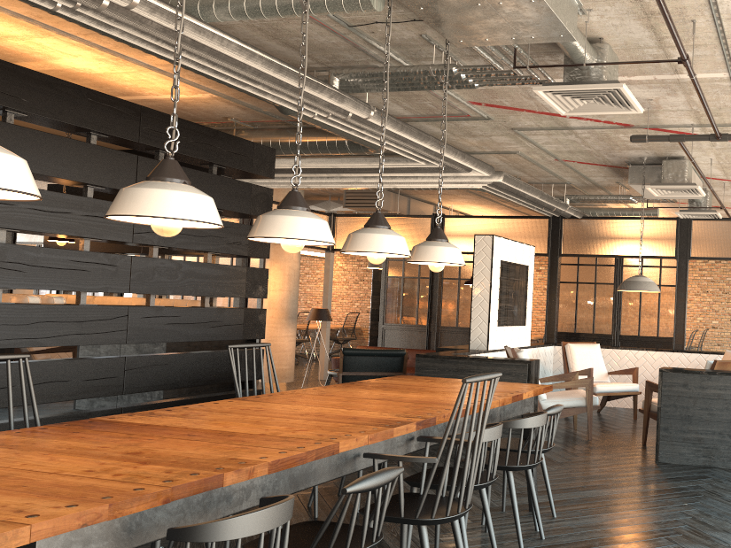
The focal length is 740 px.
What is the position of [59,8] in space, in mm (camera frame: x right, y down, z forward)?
(-1457, -1341, 4477)

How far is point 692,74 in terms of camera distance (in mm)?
4079

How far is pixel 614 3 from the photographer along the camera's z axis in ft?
13.4

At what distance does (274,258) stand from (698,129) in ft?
24.5

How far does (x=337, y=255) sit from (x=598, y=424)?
448 inches

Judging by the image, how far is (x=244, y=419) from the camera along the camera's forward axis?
11.3 ft

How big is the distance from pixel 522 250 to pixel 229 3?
527 cm

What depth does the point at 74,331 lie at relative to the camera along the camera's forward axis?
6152mm

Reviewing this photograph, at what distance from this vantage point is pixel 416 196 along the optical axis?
1281cm

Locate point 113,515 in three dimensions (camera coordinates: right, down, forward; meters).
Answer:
(-0.58, 0.60, 2.09)

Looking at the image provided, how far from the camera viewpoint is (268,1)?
4356 mm

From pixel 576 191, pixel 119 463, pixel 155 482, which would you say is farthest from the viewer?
pixel 576 191

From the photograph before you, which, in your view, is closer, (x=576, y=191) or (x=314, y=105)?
(x=314, y=105)

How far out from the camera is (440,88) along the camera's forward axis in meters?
5.52

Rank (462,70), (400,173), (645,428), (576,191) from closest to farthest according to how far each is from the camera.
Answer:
1. (462,70)
2. (645,428)
3. (400,173)
4. (576,191)

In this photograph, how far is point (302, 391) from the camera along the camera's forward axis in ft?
14.6

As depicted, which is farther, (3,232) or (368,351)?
(368,351)

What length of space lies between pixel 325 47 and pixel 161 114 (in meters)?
1.69

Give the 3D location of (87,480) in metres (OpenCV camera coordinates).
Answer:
(-0.71, 0.57, 2.35)

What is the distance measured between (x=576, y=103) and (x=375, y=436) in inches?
114

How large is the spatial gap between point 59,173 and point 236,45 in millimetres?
1924

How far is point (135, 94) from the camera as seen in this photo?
7.77 metres

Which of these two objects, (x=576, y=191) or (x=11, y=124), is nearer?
(x=11, y=124)
